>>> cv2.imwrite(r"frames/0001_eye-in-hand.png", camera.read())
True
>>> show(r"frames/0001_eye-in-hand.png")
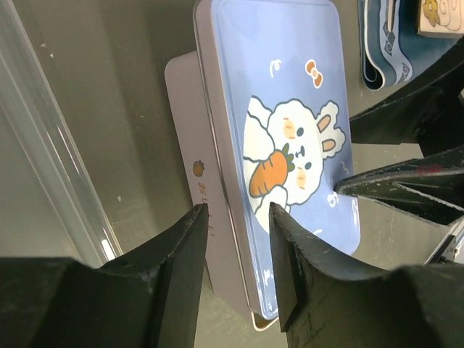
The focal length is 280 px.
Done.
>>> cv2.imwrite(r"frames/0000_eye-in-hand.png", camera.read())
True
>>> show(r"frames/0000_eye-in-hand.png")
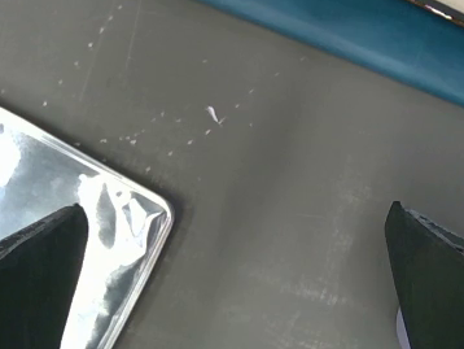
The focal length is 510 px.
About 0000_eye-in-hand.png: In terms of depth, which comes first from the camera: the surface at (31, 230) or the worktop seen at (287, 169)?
The surface at (31, 230) is in front.
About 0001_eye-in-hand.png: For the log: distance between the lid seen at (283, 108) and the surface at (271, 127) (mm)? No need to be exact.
Somewhere around 14 millimeters.
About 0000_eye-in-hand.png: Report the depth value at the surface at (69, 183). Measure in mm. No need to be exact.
Maybe 299 millimeters.
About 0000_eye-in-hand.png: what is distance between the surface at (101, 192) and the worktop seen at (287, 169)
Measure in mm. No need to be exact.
Roughly 108 millimeters in a straight line.
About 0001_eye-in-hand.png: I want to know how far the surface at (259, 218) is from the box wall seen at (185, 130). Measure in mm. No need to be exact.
It's about 69 millimeters.
